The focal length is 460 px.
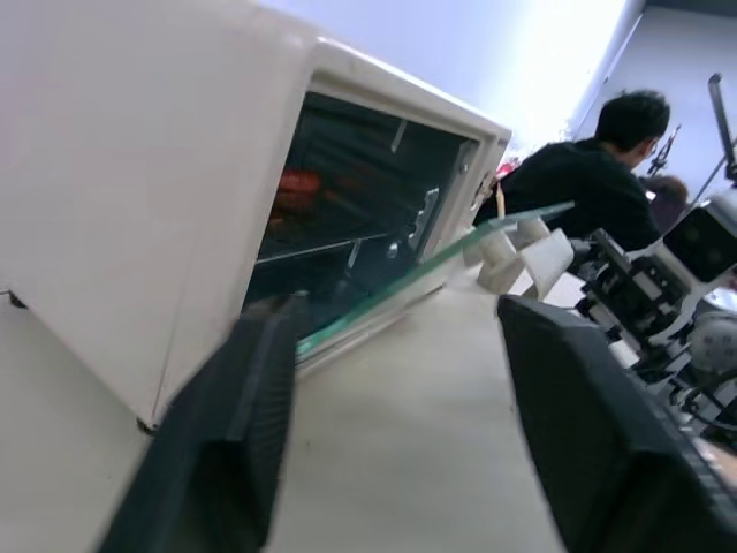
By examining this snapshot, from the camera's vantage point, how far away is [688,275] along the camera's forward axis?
31.7cm

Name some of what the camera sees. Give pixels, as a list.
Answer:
- person (587, 186)
- red sausage (302, 186)

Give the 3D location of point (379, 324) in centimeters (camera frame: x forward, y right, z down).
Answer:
(41.8, 1.0, 4.2)

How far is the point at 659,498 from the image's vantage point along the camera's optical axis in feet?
0.228

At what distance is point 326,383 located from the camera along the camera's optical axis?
0.324m

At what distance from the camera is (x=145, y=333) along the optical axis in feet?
0.635

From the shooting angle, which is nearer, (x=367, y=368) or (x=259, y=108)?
(x=259, y=108)

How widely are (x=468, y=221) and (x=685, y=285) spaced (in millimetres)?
190

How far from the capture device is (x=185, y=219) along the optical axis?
168 mm

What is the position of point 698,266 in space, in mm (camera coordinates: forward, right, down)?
(312, 230, -8)

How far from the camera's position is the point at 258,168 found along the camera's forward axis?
15.0 centimetres

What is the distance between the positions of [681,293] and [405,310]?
0.237 meters

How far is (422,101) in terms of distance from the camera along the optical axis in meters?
0.231

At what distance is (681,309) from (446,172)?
0.210 meters

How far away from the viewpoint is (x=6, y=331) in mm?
256

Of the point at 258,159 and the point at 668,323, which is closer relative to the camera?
the point at 258,159

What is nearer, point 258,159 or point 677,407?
point 258,159

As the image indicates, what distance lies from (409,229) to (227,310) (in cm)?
28.7
